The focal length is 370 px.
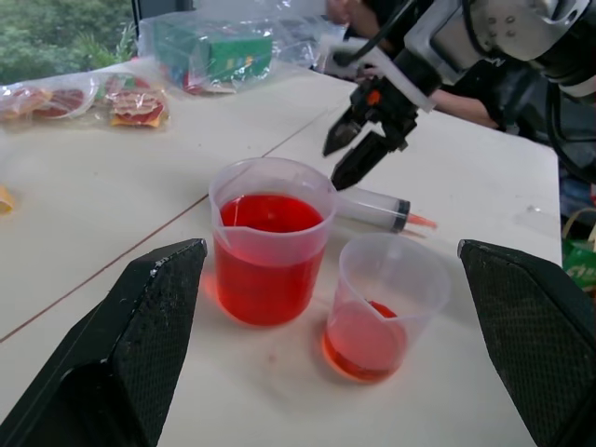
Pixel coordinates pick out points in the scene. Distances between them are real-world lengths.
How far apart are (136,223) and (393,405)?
281 millimetres

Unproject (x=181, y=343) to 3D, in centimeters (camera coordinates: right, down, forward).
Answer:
(-2.6, 2.6, 8.0)

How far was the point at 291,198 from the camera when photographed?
30.3 centimetres

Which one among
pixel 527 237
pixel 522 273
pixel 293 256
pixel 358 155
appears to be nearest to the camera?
pixel 522 273

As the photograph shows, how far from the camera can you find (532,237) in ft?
1.434

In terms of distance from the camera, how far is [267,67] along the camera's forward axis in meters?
0.690

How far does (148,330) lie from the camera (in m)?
0.066

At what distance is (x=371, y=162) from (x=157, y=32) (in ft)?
1.548

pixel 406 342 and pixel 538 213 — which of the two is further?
pixel 538 213

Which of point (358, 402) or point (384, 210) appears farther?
point (384, 210)

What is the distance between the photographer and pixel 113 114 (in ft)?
1.583

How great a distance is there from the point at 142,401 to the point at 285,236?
177 millimetres

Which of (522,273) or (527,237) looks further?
(527,237)

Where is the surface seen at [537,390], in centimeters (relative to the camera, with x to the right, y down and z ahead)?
(4.5, 3.1, 6.8)

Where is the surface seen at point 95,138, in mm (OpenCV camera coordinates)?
(-263, -113, 465)

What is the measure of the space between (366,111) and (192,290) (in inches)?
10.60

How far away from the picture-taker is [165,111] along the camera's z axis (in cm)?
50.2

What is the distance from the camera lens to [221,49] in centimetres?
58.2

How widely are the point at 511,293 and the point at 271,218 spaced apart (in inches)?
9.38

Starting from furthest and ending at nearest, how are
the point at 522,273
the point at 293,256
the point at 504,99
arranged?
the point at 504,99 > the point at 293,256 > the point at 522,273

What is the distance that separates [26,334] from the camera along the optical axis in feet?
0.851

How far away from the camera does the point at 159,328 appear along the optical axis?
0.070 meters

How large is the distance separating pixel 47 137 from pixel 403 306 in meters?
0.464
